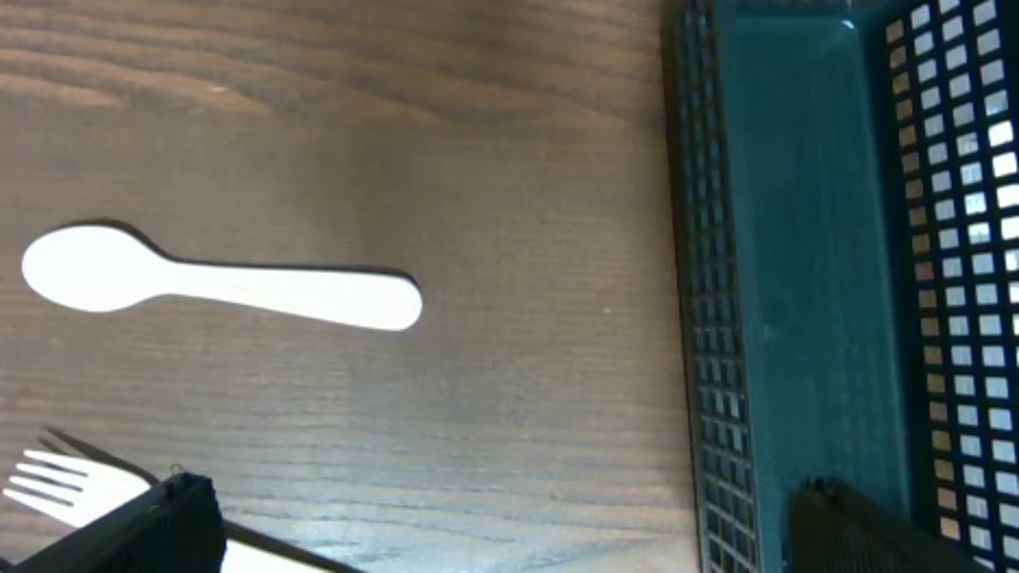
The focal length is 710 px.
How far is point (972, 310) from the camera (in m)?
0.284
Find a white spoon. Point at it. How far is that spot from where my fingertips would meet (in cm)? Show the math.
Where the fingertips would meet: pixel (490, 514), depth ≈ 9.5 cm
White spoon: pixel (92, 271), depth ≈ 28.7 cm
Ahead = object depth − fingertip depth = 28.7 − 9.5 = 19.2 cm
Right of the fingertips ≈ -16.4 cm
Down from the fingertips ≈ -3.1 cm
Straight-line distance = √(ahead² + right² + down²) = √(19.2² + (-16.4)² + (-3.1)²) = 25.4 cm
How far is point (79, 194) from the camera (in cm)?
29.0
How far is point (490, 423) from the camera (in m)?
0.303
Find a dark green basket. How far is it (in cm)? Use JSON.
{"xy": [891, 358], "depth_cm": 32.5}
